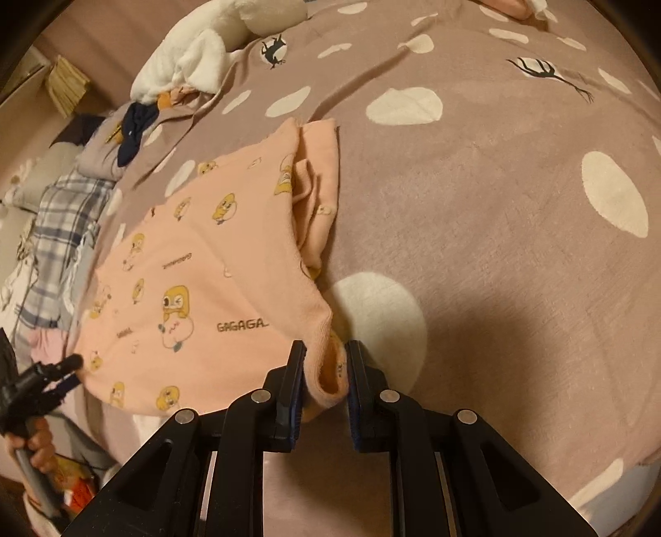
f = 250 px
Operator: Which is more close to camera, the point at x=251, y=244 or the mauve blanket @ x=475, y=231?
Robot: The mauve blanket @ x=475, y=231
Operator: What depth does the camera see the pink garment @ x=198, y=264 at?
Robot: 16.0 cm
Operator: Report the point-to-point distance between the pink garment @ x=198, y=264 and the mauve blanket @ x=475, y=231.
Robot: 17.0 cm
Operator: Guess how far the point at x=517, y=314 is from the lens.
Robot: 8.7 cm
